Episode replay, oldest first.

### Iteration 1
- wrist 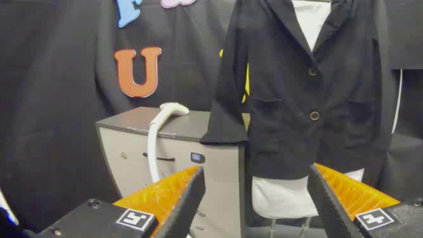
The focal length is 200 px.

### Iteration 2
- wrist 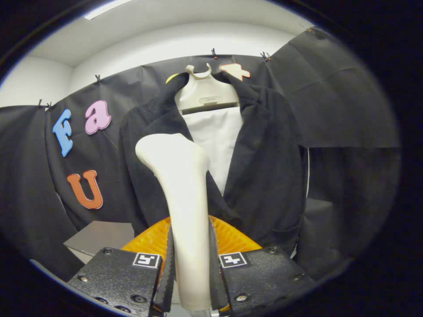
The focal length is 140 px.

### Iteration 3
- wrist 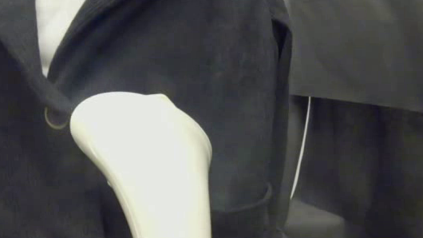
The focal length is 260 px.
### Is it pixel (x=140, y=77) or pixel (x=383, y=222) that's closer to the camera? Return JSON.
{"estimate": "pixel (x=140, y=77)"}

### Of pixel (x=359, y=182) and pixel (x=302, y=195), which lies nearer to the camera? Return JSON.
{"estimate": "pixel (x=359, y=182)"}

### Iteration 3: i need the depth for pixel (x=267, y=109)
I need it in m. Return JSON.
{"estimate_m": 0.232}

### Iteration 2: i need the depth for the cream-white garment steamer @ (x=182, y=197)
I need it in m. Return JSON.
{"estimate_m": 0.116}

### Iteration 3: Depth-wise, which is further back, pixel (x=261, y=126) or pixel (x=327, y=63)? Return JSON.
{"estimate": "pixel (x=327, y=63)"}

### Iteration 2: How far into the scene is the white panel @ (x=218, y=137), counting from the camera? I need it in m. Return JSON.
{"estimate_m": 0.277}

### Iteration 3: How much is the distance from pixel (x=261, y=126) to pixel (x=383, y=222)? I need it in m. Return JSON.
{"estimate_m": 0.632}

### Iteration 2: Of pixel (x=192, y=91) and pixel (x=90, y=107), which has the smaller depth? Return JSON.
{"estimate": "pixel (x=192, y=91)"}

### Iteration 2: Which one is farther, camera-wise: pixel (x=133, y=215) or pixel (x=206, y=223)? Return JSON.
{"estimate": "pixel (x=133, y=215)"}

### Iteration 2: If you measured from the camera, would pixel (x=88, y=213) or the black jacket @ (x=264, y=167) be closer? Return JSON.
{"estimate": "black jacket @ (x=264, y=167)"}

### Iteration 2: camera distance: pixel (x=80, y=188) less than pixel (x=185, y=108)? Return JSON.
{"estimate": false}

